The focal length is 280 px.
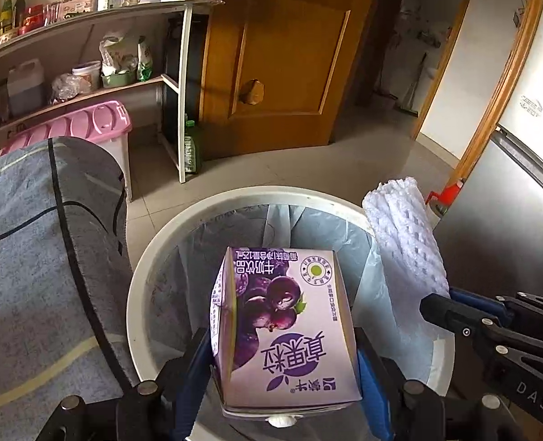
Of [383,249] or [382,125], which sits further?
[382,125]

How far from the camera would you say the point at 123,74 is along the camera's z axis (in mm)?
877

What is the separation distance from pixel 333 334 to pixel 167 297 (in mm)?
144

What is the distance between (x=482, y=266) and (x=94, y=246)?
686mm

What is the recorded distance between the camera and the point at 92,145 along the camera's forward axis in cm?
37.9

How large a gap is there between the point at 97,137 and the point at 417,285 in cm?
88.1

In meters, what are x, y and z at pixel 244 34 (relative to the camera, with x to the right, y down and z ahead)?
(-0.110, -0.748, 0.921)

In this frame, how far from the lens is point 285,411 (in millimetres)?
78

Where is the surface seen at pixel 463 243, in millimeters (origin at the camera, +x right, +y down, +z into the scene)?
(441, 38, 529)

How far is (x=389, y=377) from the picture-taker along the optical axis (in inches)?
2.89

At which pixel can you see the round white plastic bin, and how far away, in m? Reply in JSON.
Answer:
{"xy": [140, 279], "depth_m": 0.166}

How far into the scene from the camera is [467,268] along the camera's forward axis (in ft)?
1.719

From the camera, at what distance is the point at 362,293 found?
265 mm

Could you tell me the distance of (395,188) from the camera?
0.157 metres

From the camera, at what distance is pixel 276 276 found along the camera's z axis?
0.369 ft

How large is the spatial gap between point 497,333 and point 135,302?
206mm

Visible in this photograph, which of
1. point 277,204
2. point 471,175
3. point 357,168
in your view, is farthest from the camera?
point 357,168

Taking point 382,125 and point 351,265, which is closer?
point 351,265
